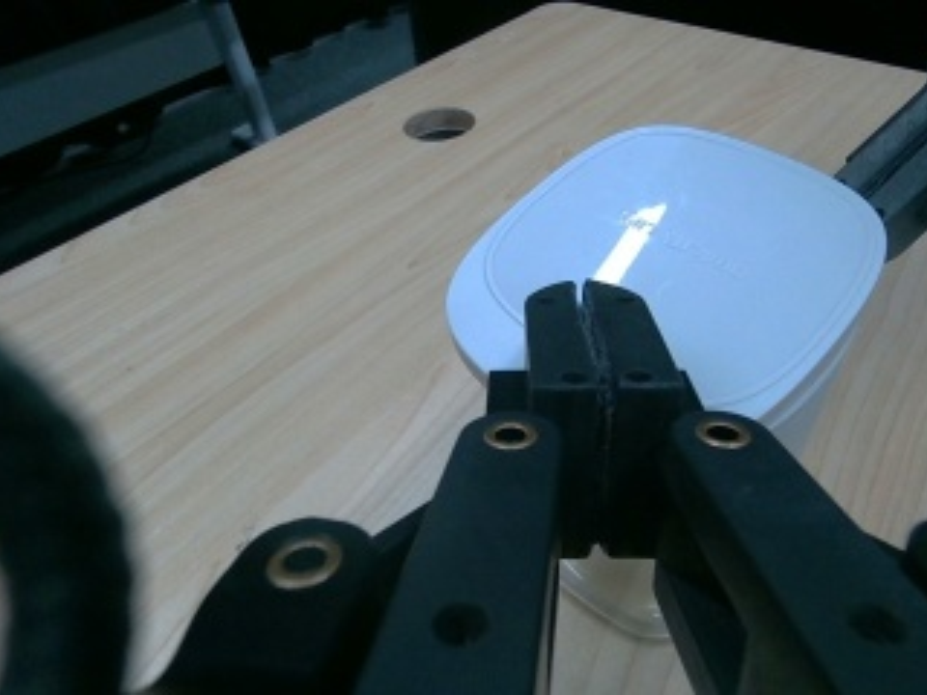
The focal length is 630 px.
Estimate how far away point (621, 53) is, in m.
0.512
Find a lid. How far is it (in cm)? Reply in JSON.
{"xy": [682, 215], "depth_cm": 13.7}
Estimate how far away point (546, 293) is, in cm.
11.4
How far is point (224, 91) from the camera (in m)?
2.090
